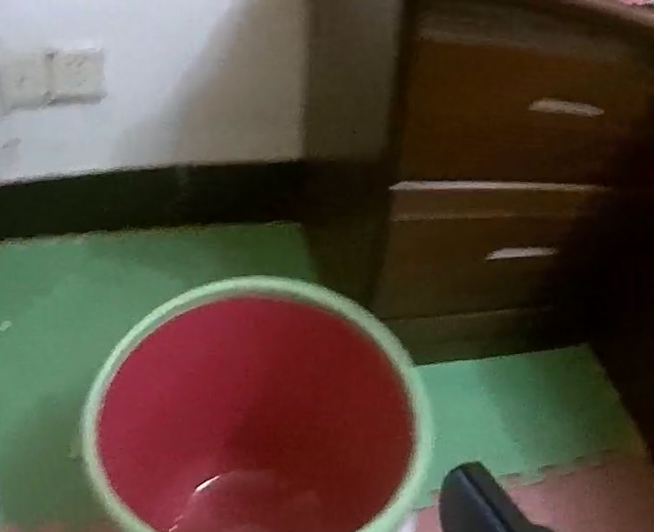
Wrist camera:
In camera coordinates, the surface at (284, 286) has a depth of 451 mm.
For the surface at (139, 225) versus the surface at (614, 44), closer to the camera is the surface at (614, 44).
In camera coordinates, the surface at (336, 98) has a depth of 664 mm.
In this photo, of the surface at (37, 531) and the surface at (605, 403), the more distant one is the surface at (605, 403).
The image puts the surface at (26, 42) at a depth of 669 mm.
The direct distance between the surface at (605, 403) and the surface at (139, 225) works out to 825 mm.
